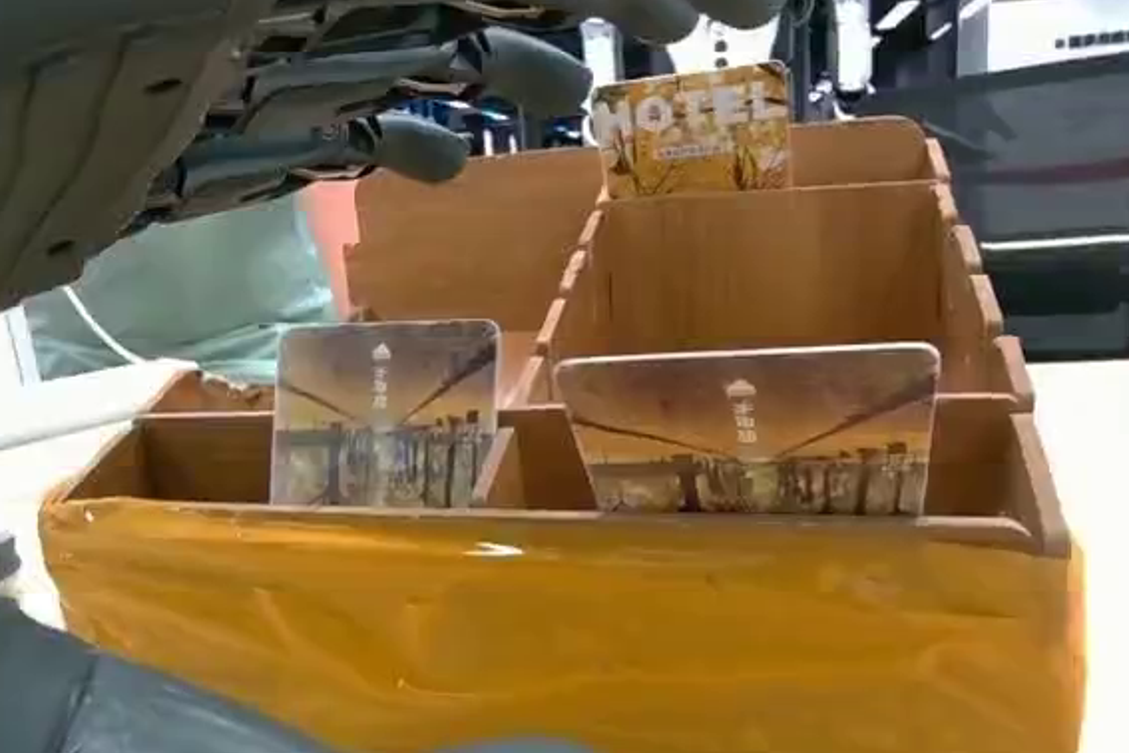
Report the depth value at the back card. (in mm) 254 mm.
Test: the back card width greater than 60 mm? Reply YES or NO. NO.
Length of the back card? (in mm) 57 mm.
